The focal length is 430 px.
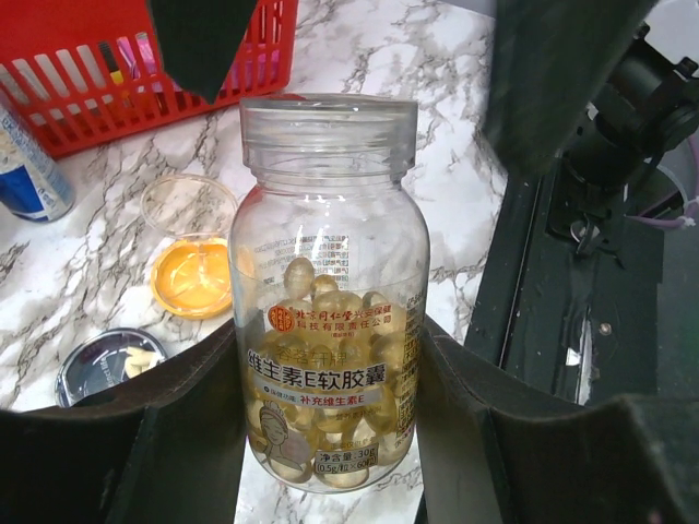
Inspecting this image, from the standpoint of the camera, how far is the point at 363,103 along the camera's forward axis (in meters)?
0.084

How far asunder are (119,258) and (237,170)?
0.136 m

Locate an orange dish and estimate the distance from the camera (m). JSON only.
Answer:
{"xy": [193, 276], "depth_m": 0.355}

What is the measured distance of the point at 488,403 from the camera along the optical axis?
0.073m

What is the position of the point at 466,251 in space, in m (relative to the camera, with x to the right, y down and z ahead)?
(0.107, -0.015, 0.400)

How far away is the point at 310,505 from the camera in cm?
28.7

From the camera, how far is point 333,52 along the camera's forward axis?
20.80 inches

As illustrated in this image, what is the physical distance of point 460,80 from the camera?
52.4 cm

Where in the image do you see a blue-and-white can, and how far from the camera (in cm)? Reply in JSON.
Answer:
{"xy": [26, 164], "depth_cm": 32.6}

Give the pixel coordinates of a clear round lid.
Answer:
(188, 203)

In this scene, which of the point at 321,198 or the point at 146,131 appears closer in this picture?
the point at 321,198

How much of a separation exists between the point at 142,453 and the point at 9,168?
35.5 cm

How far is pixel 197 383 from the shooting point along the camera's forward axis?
88 millimetres

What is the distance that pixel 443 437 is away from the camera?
0.091 meters

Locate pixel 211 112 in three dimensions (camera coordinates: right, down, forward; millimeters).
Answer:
(-152, -166, 458)

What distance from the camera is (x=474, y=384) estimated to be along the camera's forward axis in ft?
0.276

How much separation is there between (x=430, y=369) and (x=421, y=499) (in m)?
0.235

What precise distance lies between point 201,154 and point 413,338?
387mm

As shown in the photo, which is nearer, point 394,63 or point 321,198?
point 321,198

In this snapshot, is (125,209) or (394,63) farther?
(394,63)
